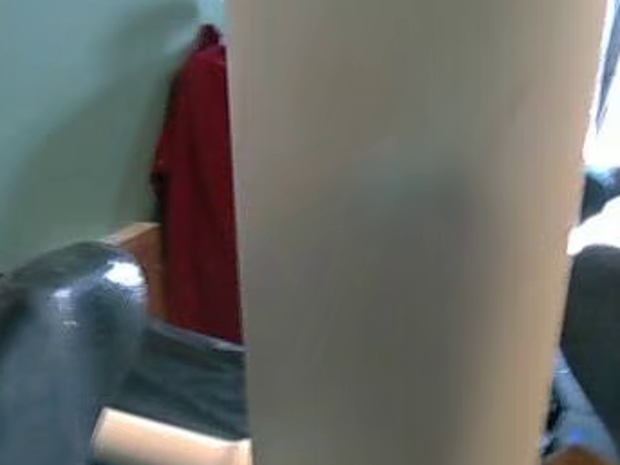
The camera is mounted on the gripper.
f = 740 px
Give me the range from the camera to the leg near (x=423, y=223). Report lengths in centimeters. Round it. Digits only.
7

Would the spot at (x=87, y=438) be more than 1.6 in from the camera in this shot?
Yep

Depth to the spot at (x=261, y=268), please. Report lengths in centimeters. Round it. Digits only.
8

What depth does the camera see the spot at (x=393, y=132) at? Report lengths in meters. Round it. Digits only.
0.07

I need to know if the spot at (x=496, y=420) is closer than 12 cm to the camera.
Yep

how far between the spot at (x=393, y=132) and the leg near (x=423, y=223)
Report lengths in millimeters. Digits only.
10

